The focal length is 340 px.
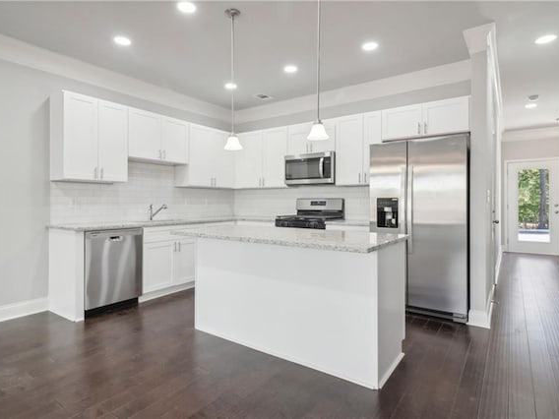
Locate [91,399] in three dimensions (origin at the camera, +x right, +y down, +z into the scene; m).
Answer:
(-1.10, 1.11, 1.98)

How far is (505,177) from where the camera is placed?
805 cm

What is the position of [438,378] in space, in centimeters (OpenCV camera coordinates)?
(104, 111, 229)

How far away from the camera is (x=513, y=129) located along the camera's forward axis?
305 inches

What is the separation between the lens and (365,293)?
216 centimetres

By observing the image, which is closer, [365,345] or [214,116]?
[365,345]

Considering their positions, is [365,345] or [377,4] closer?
[365,345]

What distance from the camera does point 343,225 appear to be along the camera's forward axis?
4.24 meters

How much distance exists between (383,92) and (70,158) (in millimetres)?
3787

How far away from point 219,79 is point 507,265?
6015 mm

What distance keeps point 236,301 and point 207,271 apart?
0.41 metres

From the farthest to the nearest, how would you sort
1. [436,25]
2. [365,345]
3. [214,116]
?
[214,116]
[436,25]
[365,345]

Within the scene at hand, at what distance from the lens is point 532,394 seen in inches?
82.8

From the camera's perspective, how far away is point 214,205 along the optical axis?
18.6ft

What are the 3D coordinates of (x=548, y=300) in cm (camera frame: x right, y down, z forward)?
(318, 108, 415)

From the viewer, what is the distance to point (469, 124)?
143 inches

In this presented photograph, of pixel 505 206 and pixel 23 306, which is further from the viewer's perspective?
pixel 505 206

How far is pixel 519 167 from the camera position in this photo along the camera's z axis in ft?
26.0

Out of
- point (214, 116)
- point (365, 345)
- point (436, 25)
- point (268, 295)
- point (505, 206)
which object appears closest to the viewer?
point (365, 345)

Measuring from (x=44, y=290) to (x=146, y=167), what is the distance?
1.88m

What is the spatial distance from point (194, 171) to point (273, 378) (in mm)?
3348

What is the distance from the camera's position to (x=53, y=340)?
2830 millimetres

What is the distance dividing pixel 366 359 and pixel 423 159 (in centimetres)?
217
